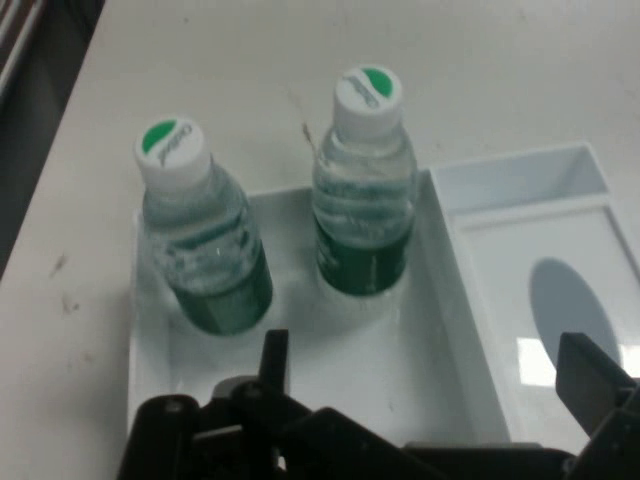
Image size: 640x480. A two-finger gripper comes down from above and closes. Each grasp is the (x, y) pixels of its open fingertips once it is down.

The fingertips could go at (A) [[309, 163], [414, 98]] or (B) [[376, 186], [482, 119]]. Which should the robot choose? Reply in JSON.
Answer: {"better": "A", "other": "slips"}

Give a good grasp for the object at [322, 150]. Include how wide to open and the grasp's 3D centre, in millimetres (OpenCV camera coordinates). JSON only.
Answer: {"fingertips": [[309, 150], [425, 148]], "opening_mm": 57, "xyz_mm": [23, -44, 297]}

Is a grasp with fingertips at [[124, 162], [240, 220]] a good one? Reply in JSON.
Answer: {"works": true}

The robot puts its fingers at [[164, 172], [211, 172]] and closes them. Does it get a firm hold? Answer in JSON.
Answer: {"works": false, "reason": "too_narrow"}

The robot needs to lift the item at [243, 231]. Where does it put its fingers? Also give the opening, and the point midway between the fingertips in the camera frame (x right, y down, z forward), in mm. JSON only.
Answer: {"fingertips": [[128, 220], [248, 174]], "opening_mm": 60, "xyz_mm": [-62, -20, 289]}

